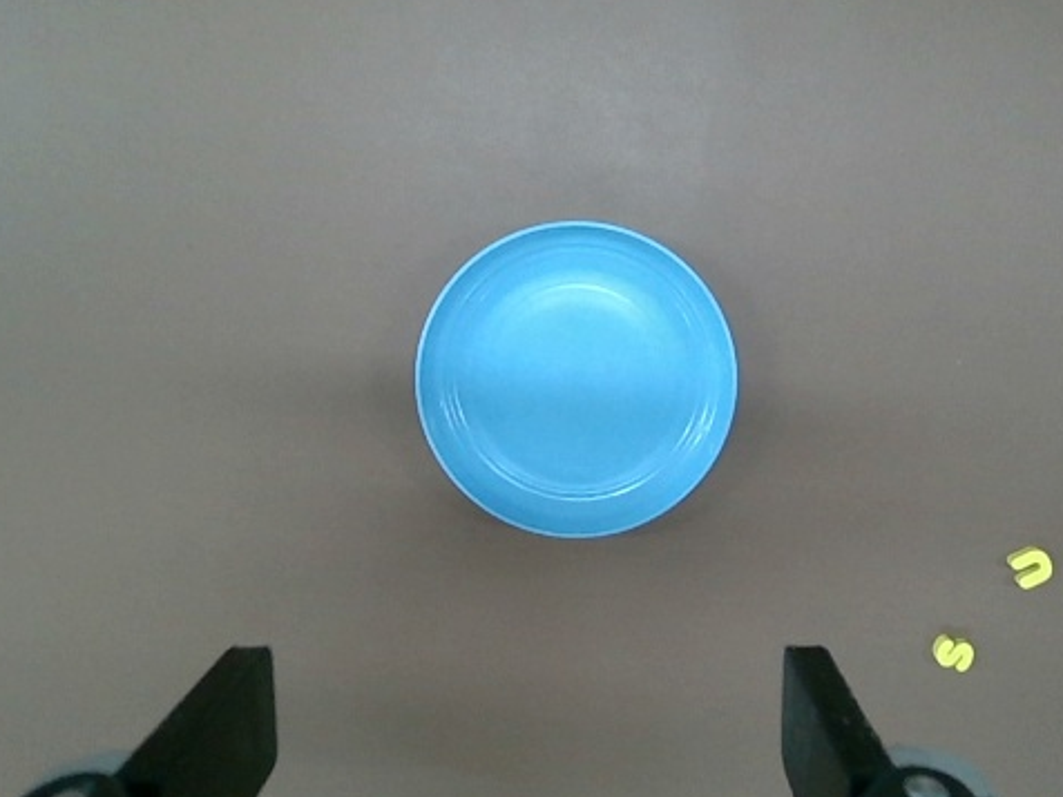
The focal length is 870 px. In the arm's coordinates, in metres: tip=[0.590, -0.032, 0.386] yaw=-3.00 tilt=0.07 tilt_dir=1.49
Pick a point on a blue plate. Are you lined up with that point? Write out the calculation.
Blue plate: at (575, 367)
Going straight down, the gripper lands at: (578, 344)
Offset right in the image ≈ -0.002 m
Offset up in the image ≈ -0.015 m
Image right, in the arm's axes = (cos(yaw), sin(yaw)) = (cos(-3.00), sin(-3.00)) = (-0.990, -0.141)
Image up, in the arm's axes = (-sin(yaw), cos(yaw)) = (0.141, -0.990)
Move = offset right × image right + offset up × image up = -0.002 × (-0.990, -0.141) + (-0.015) × (0.141, -0.990) = (0.000, 0.015) m
Target = tip + move = (0.590, -0.032) + (0.000, 0.015) = (0.590, -0.017) m
Distance to move = √(0.000² + 0.015²) = 0.015 m
Lined up (within 0.02 m)? 0.015 < 0.02, so yes
